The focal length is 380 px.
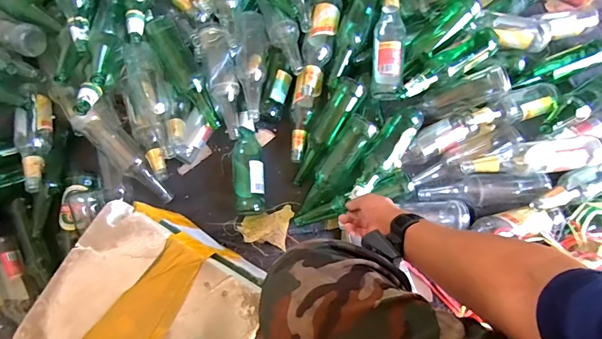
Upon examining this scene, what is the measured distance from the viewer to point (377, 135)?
2.567ft

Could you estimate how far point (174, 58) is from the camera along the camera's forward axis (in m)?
0.833

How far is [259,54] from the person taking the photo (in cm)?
89.5

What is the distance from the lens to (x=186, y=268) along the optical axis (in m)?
0.593

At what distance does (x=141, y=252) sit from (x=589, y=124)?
3.041 feet

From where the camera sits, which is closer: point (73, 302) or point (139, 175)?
point (73, 302)

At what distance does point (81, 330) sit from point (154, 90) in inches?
19.73

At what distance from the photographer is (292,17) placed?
842 mm

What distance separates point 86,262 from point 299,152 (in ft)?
1.507

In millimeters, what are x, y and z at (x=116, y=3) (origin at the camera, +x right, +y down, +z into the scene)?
(-401, -360, 818)

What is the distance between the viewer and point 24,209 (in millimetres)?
837

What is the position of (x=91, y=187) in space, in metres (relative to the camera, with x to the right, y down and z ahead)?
(-0.469, 0.039, 0.845)

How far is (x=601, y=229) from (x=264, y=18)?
2.785ft

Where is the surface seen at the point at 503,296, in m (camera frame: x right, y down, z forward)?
(0.196, 0.123, 0.365)

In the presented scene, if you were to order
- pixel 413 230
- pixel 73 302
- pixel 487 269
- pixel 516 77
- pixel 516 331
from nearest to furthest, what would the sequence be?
pixel 516 331, pixel 487 269, pixel 413 230, pixel 73 302, pixel 516 77

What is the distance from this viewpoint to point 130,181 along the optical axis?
86.2cm

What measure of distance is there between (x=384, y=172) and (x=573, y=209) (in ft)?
1.329

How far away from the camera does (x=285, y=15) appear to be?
0.851m

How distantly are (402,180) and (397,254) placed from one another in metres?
0.299

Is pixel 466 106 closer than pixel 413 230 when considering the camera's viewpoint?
No

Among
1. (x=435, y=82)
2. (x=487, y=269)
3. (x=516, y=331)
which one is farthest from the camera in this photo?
(x=435, y=82)

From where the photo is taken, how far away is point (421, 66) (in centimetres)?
83.9

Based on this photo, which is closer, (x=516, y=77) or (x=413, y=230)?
(x=413, y=230)
